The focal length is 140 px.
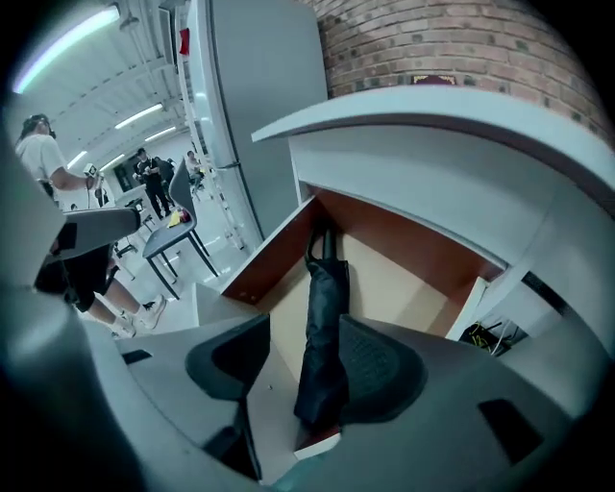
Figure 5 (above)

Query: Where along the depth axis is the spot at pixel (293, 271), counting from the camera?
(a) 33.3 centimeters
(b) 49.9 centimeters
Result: (a)
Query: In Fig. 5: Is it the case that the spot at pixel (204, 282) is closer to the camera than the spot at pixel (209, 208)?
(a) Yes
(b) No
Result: (a)
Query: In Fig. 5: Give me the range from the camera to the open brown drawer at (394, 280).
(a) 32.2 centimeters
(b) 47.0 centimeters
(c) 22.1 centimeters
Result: (c)
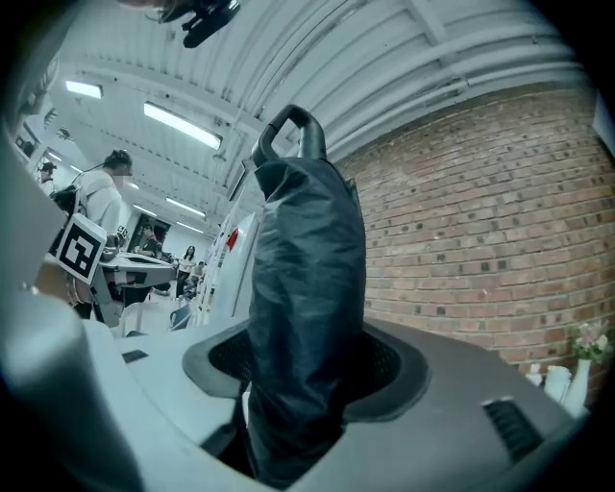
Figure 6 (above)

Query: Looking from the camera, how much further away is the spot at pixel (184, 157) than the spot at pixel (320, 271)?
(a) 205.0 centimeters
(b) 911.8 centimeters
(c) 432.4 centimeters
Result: (a)
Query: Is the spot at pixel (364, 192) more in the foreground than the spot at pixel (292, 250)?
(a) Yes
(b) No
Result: (b)
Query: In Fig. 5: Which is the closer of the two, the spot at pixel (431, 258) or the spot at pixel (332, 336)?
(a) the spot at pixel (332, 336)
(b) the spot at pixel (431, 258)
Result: (b)
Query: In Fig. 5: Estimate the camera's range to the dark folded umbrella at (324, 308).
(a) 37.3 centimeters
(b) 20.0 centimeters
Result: (b)
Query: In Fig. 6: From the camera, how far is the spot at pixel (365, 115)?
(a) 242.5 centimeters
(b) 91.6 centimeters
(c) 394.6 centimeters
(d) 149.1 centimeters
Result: (b)
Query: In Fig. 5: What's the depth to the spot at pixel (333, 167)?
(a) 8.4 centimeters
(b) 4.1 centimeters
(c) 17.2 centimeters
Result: (c)
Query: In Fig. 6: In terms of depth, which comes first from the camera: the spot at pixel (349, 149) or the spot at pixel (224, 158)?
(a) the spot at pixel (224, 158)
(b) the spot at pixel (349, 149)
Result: (b)
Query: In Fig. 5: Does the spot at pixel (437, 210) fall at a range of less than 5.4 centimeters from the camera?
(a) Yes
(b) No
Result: (b)
